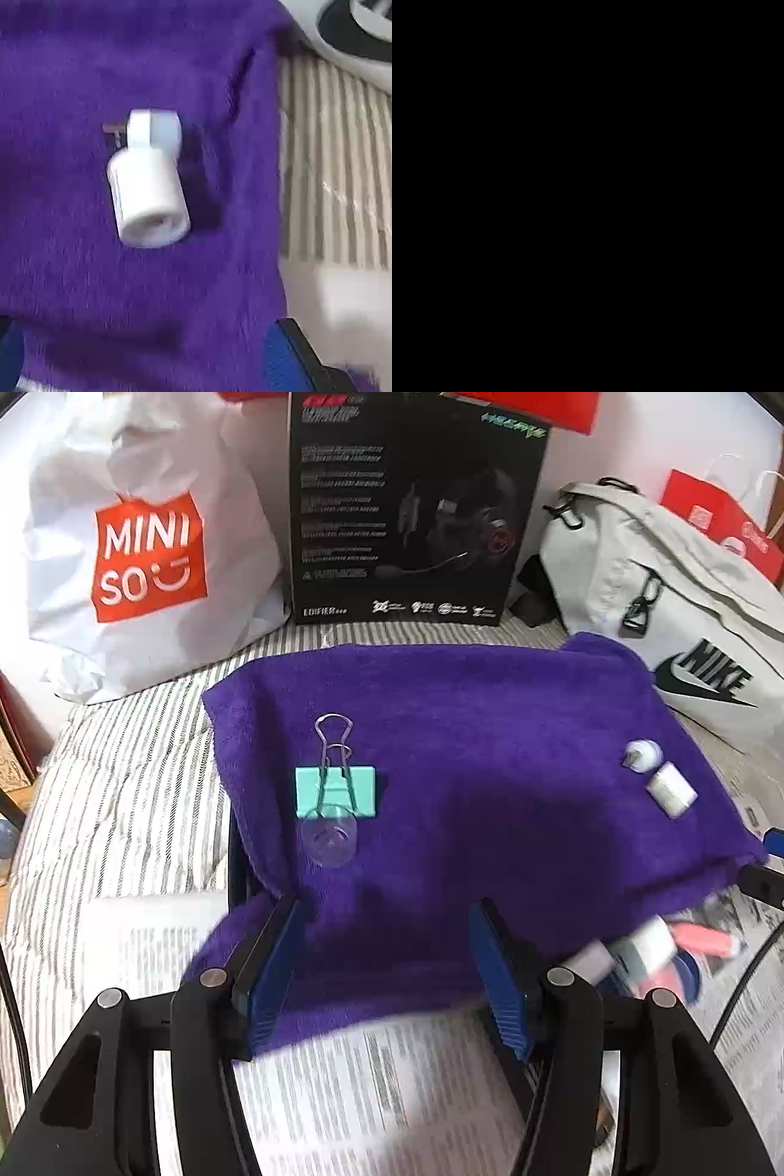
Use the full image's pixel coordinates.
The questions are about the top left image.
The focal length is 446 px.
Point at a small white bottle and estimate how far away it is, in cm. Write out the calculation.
Position in the image: (149, 194)
Edge pixels: (108, 183), (179, 176)
Apparent span = sqrt((179 - 108)**2 + (183 - 176)**2) = 71 px
Actual span ~ 2.8 cm
Depth = focal length * actual span / apparent span = 446 * 2.8 / 71 = 17.6 cm
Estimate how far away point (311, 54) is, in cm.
25.9
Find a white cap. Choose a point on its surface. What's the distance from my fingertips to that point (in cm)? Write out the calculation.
Where the fingertips would meet: at (149, 331), depth ~ 12.9 cm
White cap: at (154, 132), depth ~ 19.4 cm
Ahead = object depth - fingertip depth = 19.4 - 12.9 = 6.5 cm
Right of the fingertips ~ 0.3 cm
Down from the fingertips ~ -7.0 cm
Total distance = sqrt(ahead**2 + right**2 + down**2) = sqrt(6.5**2 + 0.3**2 + (-7.0)**2) = 9.6 cm
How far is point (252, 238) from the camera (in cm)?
15.5
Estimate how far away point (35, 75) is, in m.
0.252
